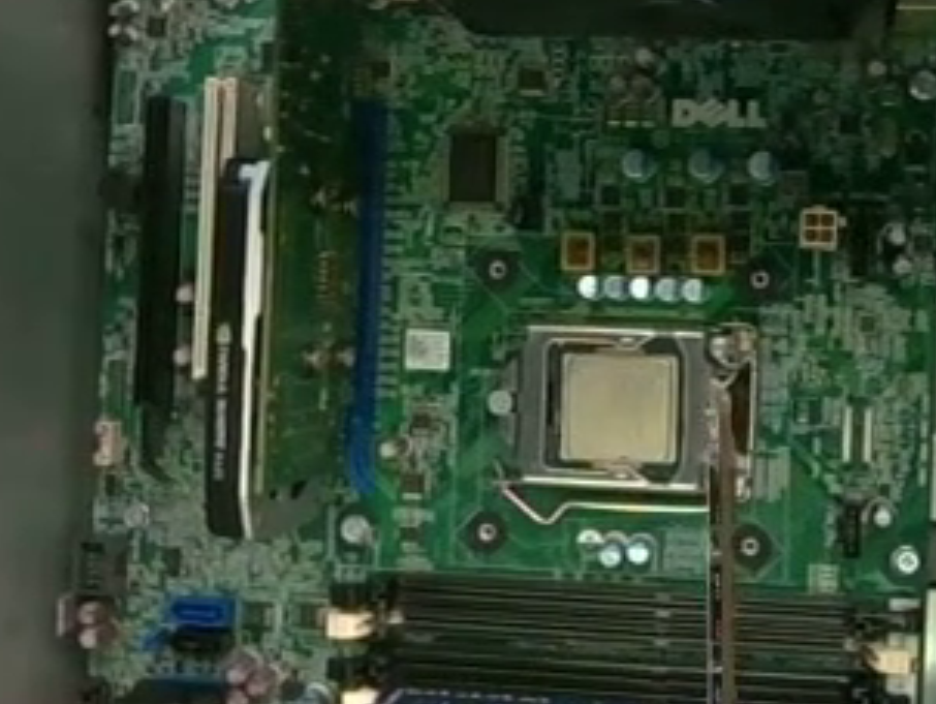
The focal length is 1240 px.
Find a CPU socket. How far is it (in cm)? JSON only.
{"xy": [609, 395], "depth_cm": 34.4}
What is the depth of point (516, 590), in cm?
34.7
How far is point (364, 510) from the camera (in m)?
0.35
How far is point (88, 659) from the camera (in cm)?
36.1
